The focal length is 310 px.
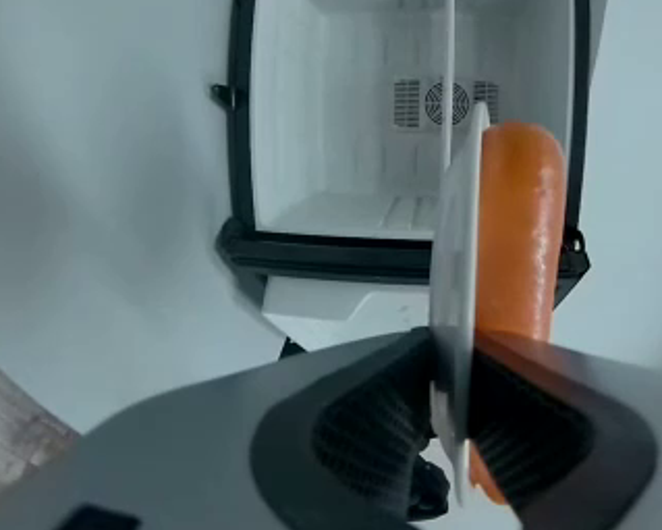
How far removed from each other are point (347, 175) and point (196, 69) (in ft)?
1.079

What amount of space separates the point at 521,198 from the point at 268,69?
1.383ft

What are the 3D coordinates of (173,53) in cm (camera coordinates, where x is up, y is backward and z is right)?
(22.0, -30.8, -19.6)

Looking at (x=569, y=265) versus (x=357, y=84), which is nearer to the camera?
(x=569, y=265)

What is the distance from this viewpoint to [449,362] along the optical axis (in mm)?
98

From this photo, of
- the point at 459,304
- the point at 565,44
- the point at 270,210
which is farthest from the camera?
the point at 270,210

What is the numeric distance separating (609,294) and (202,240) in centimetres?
155.5

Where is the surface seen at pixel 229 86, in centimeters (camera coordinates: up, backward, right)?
(23.5, -40.4, -15.6)

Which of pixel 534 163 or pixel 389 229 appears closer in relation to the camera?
pixel 534 163

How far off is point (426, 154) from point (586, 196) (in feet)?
2.400

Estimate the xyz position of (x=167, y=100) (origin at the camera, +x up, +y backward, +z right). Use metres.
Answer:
(0.168, -0.326, -0.196)

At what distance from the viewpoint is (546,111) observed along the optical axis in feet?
1.033

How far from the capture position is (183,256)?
410 millimetres

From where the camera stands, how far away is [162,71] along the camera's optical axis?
1.004ft

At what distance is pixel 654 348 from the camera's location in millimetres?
1328

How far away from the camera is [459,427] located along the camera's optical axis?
0.097 metres

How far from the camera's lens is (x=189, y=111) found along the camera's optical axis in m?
0.363

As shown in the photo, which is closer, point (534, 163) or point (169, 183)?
point (534, 163)

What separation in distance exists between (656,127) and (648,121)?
0.147 feet

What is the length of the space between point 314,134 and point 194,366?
425 millimetres

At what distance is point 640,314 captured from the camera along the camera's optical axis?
1.142m

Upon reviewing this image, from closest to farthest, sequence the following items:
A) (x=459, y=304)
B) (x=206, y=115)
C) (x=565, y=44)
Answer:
(x=459, y=304), (x=565, y=44), (x=206, y=115)

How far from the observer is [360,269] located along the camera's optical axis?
1.278 ft
